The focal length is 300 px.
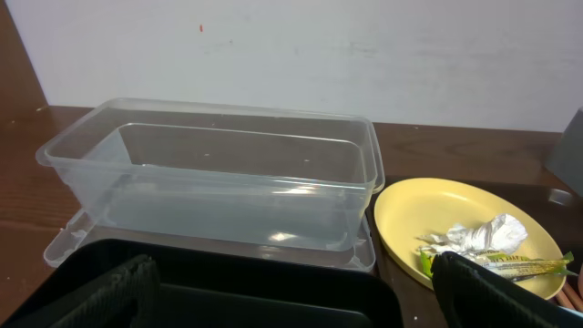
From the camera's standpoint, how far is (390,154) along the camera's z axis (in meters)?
0.495

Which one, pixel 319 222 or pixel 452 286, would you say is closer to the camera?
pixel 452 286

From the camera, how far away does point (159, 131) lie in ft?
1.263

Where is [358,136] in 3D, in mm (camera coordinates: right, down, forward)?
(76, -34, 347)

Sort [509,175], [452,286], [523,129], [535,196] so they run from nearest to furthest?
[452,286] < [535,196] < [509,175] < [523,129]

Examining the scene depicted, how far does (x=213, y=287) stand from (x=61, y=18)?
1.903 ft

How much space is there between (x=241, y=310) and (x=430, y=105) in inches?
20.23

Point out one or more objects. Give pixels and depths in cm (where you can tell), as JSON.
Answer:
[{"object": "plate", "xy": [411, 227], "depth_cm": 34.2}, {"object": "clear box", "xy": [228, 182]}]

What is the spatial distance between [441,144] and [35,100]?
80.2 centimetres

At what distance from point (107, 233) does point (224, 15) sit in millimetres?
399

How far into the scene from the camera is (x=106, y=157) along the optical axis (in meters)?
0.346

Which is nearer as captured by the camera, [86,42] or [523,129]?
[86,42]

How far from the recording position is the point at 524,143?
552 mm

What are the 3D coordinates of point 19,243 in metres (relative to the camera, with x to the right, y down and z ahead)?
(-0.287, 0.083, 0.307)

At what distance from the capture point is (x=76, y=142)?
1.000 feet

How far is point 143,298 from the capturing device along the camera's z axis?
0.285 feet

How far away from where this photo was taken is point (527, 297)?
0.064m

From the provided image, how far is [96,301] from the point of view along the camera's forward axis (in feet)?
0.219
